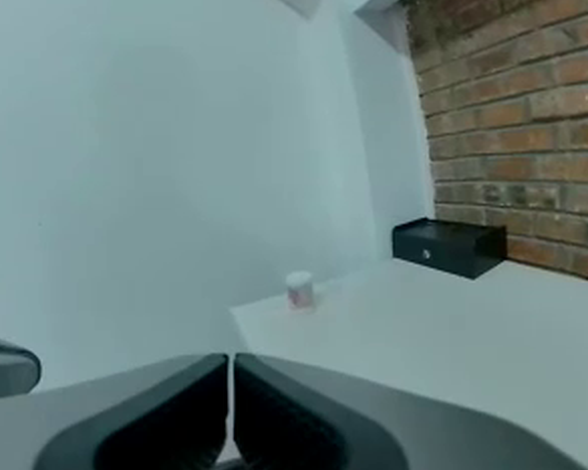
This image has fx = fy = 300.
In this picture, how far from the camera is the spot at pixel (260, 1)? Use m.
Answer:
0.72
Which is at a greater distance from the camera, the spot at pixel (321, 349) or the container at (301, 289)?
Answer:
container at (301, 289)
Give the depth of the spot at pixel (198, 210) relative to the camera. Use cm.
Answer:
75
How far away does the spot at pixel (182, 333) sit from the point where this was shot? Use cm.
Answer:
78
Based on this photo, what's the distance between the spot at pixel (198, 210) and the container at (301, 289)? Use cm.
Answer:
35
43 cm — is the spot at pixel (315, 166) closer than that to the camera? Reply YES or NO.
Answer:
NO
